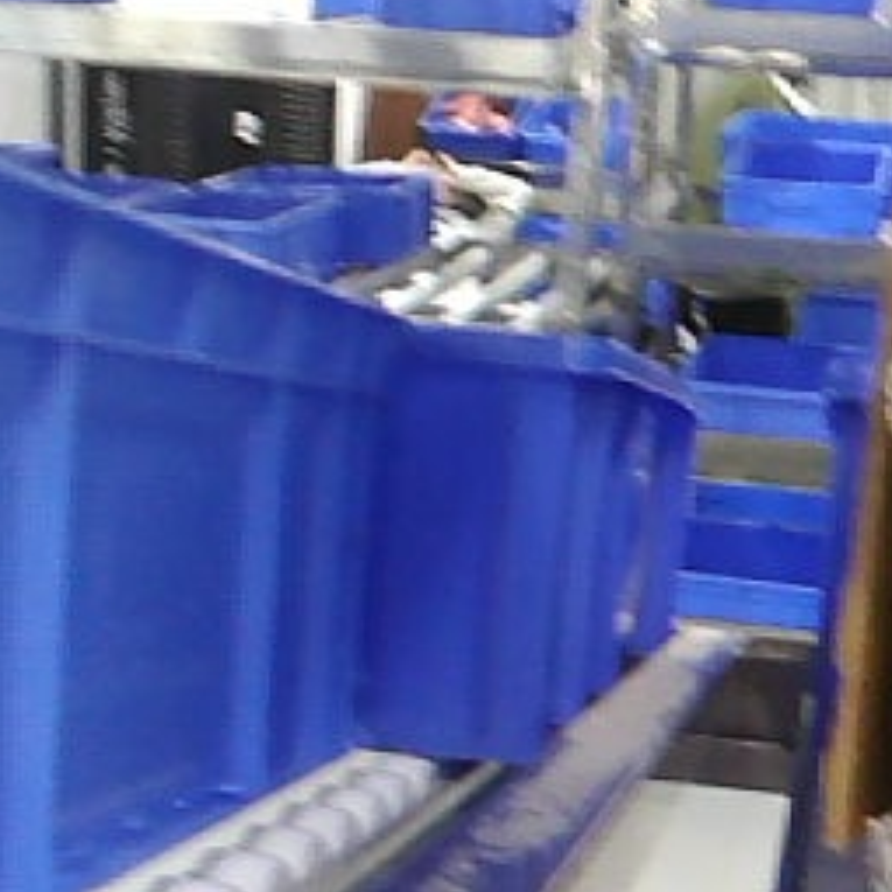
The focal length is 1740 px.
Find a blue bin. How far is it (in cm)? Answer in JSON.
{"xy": [533, 477], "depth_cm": 64.8}
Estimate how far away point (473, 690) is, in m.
0.661
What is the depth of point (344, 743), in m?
0.599
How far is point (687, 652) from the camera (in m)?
0.923
